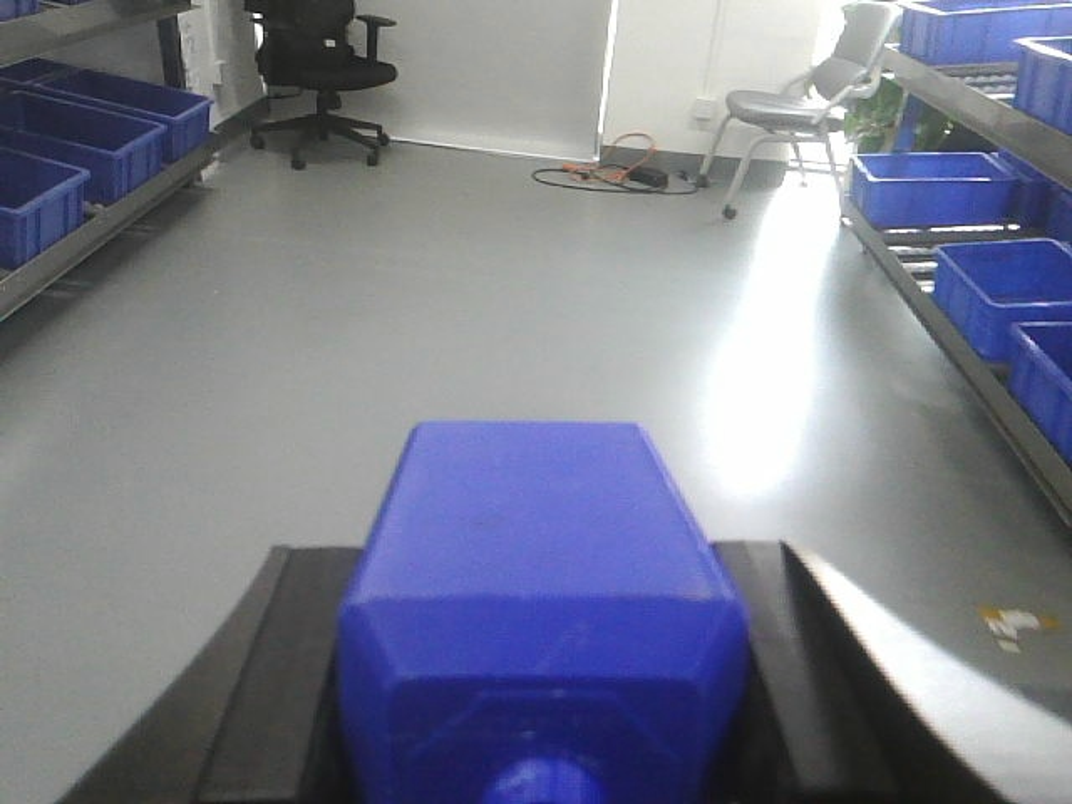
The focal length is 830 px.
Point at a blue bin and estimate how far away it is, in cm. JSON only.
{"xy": [545, 635], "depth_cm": 7.6}
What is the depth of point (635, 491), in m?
0.098
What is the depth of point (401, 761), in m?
0.075
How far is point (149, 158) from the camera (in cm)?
257.8
